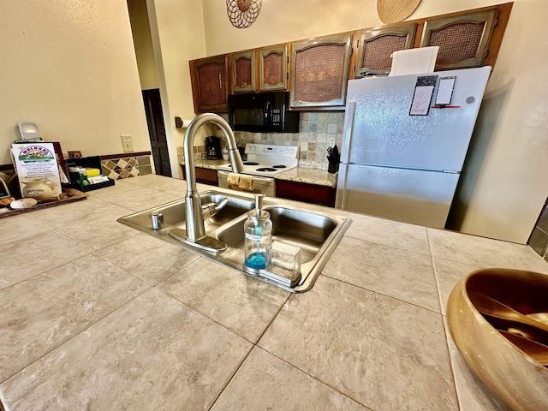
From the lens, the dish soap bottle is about 61cm away.
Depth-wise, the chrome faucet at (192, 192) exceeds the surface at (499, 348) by 31cm.
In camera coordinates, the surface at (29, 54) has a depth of 91cm.
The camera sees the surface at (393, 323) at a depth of 46cm.
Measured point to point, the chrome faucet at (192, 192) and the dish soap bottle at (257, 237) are 21cm apart.
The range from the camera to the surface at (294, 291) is 51cm.
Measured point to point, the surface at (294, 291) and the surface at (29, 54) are 118cm apart.
